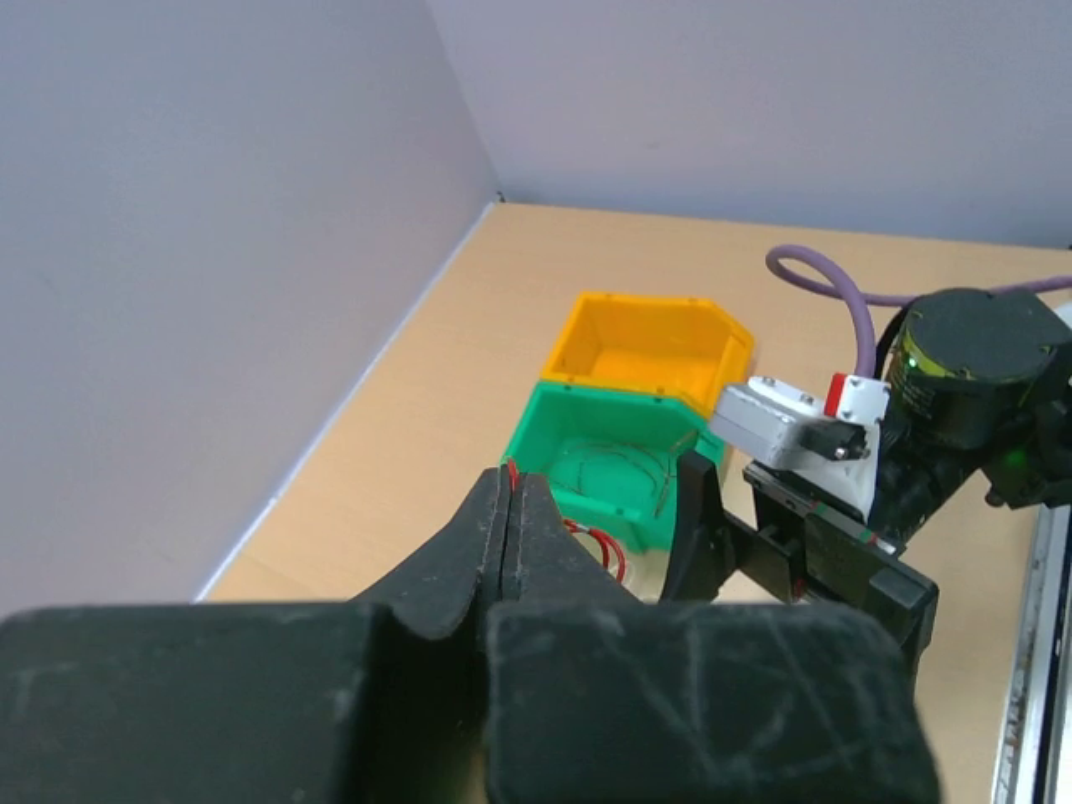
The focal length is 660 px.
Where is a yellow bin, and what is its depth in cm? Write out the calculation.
Position in the image: (645, 344)
Endpoints: (566, 326), (747, 367)
Size in the image = sqrt((747 - 566)^2 + (367 - 326)^2) = 186 px
Physical size ≈ 18.5 cm
Depth = focal length * physical size / size in the image = 660 * 18.5 / 186 = 65.6 cm
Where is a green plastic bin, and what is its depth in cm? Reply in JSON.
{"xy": [605, 448], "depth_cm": 66.0}
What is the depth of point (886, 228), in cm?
75.6
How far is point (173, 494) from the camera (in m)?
0.654
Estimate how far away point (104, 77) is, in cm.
51.7
